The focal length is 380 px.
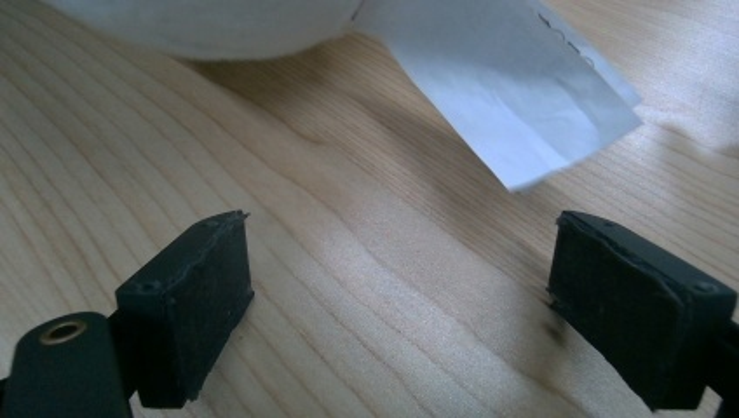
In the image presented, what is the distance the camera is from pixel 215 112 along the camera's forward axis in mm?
131

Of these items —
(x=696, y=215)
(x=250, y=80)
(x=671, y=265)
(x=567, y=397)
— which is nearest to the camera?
(x=671, y=265)

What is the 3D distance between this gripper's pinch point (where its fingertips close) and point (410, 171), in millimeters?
20

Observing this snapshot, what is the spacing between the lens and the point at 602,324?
73 millimetres

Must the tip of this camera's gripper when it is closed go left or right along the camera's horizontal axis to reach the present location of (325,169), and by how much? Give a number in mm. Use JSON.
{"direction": "left", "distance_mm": 23}

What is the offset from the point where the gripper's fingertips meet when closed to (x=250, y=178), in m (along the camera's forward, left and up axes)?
(0.005, 0.046, 0.016)

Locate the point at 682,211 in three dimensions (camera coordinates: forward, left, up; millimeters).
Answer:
(112, -93, -1)

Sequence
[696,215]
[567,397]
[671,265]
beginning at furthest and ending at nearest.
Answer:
[696,215], [567,397], [671,265]

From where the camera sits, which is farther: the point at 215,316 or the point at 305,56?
the point at 305,56

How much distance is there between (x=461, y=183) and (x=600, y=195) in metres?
0.042

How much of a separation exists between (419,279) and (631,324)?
0.160 ft

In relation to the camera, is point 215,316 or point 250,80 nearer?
point 215,316

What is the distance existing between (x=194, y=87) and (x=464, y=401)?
0.434 ft

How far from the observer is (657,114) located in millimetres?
130

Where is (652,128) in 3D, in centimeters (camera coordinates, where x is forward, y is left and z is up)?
(12.7, -9.6, 2.7)

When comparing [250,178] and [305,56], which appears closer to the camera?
[250,178]

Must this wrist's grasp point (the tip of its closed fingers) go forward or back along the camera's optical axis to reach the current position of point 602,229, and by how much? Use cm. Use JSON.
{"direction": "back", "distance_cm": 3.7}

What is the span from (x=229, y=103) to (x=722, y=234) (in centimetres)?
15.9

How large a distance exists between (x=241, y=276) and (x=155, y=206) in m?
0.048

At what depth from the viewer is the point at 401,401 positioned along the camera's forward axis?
8.8 cm

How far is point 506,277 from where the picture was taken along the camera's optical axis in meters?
0.102

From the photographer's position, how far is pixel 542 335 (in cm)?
9.5

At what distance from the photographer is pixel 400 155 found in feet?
0.399

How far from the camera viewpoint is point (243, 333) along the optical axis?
0.313ft

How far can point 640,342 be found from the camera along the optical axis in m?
0.064

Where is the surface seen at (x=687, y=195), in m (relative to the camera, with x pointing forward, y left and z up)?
(0.114, -0.097, 0.004)
